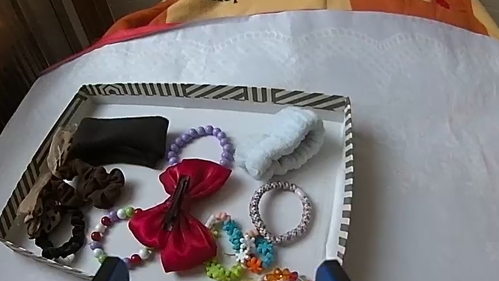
Going by the photo, to move the white fluffy scrunchie at 294,140 to where the red bow at 165,228 is, would you go right or left? Left
Is the white fluffy scrunchie at 294,140 over 10 centimeters wide? No
What camera-frame translation would place the red bow at 165,228 exactly where the striped tray at 238,110 is (left/right, up/down, forward/back)? Right by 6.9 centimeters, up by 11.9 centimeters and forward by 9.4 centimeters
With the red bow at 165,228 as the fixed target, is the white fluffy scrunchie at 294,140 moved down or up in the image? Down
